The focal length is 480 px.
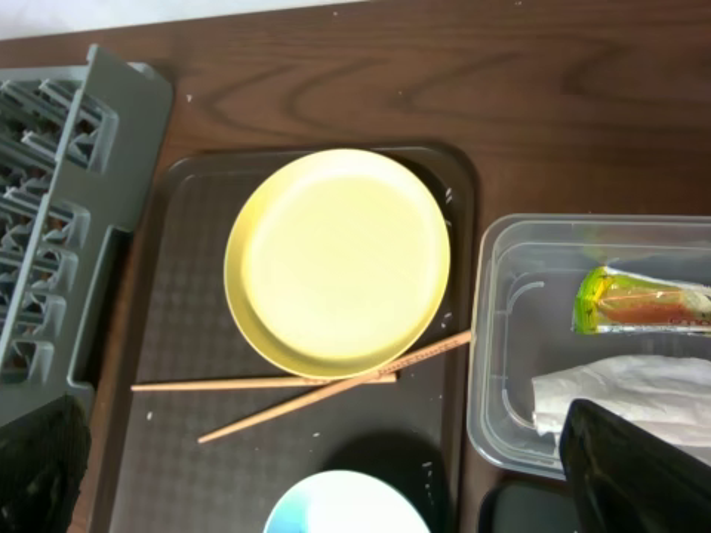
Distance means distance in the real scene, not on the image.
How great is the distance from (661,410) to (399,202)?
221 mm

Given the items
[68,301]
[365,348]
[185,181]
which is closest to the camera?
[365,348]

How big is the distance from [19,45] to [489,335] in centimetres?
66.0

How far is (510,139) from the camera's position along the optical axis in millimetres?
383

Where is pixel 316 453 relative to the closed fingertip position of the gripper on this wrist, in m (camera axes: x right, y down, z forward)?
(-0.023, 0.109, 0.272)

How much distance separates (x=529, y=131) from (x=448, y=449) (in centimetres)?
24.6

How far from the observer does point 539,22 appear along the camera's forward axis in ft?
1.31

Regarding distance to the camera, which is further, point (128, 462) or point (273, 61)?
point (273, 61)

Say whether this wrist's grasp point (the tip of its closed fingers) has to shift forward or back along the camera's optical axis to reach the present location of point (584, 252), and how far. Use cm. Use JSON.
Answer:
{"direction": "forward", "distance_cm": 22.4}

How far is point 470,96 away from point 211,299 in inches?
11.02

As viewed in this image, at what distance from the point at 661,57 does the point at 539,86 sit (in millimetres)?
83

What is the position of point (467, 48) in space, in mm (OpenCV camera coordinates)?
(94, -184, 411)

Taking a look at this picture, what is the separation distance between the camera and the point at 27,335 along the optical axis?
367 millimetres

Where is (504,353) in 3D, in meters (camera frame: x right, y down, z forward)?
(0.103, 0.060, 0.344)

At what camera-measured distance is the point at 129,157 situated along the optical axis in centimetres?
44.3

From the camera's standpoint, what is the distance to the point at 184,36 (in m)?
0.50

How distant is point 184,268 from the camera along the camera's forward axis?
0.44 m

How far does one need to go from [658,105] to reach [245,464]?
41.1cm

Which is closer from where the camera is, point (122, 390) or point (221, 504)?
point (221, 504)

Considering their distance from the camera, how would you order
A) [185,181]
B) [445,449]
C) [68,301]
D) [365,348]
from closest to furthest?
[445,449]
[365,348]
[68,301]
[185,181]

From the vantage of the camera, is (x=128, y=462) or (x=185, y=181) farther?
(x=185, y=181)

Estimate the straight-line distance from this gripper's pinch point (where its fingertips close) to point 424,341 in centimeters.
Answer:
27.6

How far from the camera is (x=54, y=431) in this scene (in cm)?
8.0

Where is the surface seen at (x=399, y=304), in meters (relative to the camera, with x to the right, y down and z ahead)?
(0.033, 0.029, 0.373)

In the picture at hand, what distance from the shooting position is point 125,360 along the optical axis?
1.409 feet

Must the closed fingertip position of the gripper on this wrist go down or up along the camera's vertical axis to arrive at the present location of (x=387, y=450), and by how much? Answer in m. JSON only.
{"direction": "down", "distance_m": 0.100}

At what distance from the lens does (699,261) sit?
1.052 ft
